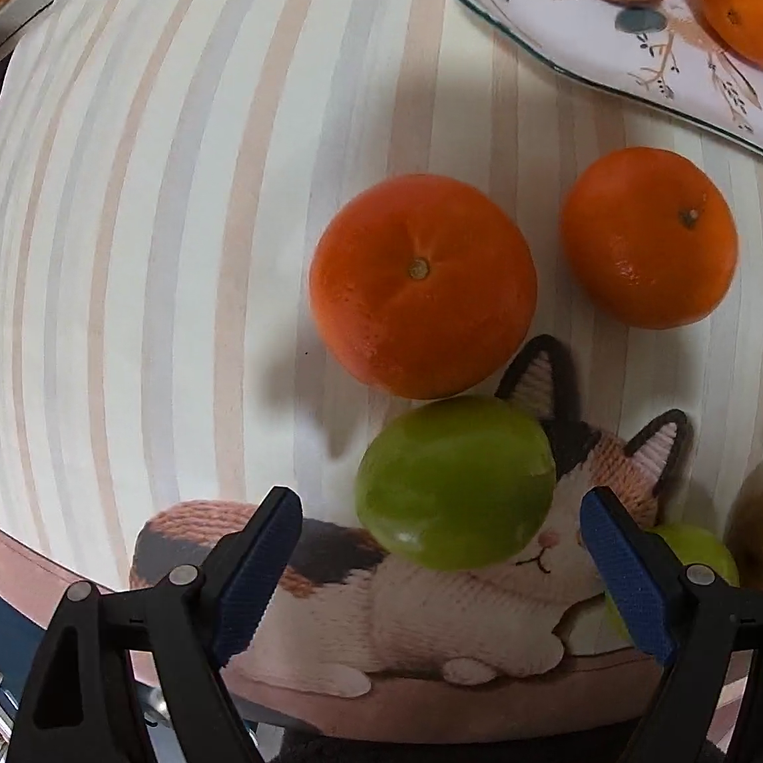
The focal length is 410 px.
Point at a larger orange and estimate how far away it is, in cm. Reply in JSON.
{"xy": [423, 275], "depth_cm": 8.9}
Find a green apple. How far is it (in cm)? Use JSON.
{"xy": [456, 483], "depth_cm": 10.1}
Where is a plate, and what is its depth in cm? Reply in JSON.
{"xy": [656, 56], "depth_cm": 12.3}
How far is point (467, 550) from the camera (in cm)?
10.2
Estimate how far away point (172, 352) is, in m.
0.137
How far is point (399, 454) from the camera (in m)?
0.106
